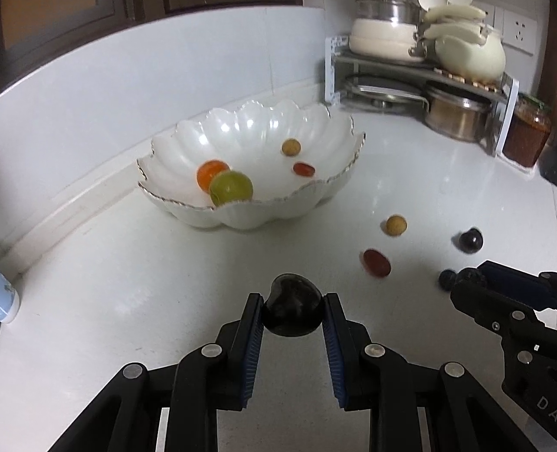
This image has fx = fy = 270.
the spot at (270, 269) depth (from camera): 25.3 centimetres.
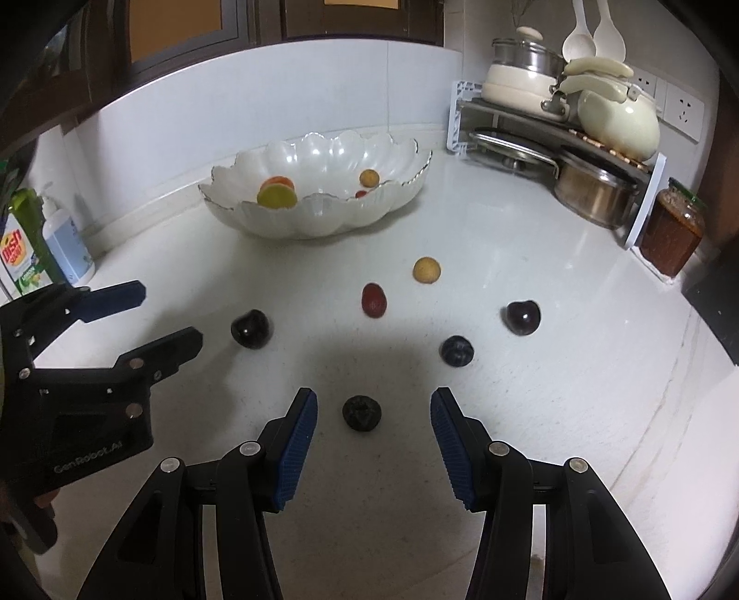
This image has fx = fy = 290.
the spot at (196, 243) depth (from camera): 30.8 centimetres.
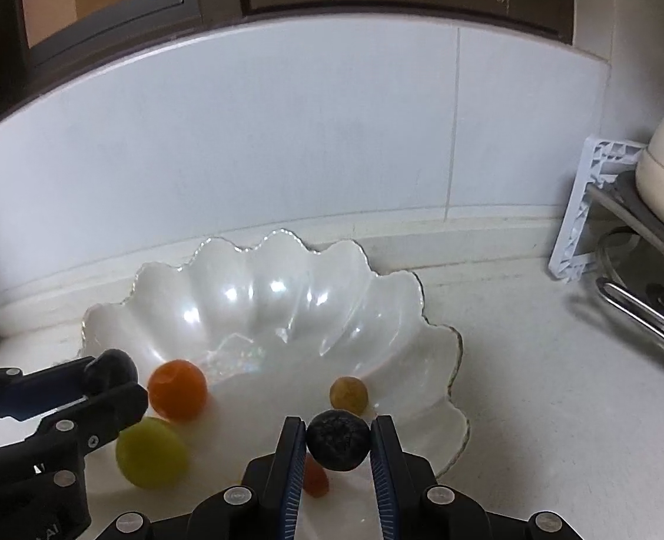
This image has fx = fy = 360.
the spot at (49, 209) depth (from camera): 28.6 centimetres.
